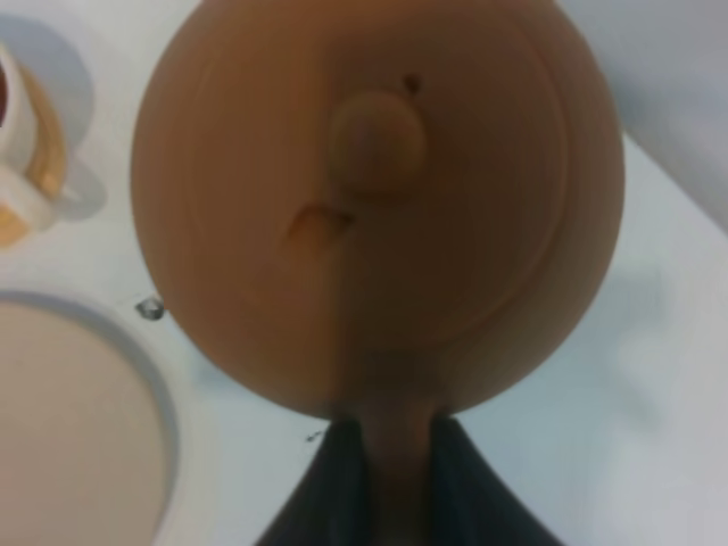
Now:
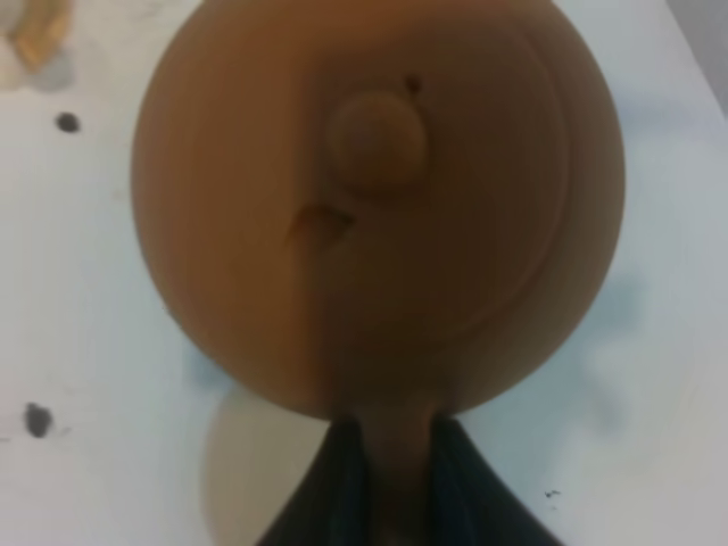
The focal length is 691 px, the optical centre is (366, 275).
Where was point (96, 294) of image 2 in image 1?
out of view
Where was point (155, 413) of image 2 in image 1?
out of view
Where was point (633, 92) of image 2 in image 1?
out of view
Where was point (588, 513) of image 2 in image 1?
hidden
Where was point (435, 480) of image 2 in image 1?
on the gripper
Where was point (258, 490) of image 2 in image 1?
out of view
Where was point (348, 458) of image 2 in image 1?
on the gripper
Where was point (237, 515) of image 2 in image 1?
out of view
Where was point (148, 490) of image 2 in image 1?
out of view
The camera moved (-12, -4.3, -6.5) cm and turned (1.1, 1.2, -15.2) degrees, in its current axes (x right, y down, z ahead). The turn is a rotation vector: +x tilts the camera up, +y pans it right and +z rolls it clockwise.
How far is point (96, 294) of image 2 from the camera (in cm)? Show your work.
In image 1: out of view, so can't triangulate
Estimated depth ~ 24.7 cm
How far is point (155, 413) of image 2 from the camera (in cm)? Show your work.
In image 1: out of view, so can't triangulate
Estimated depth ~ 25.4 cm
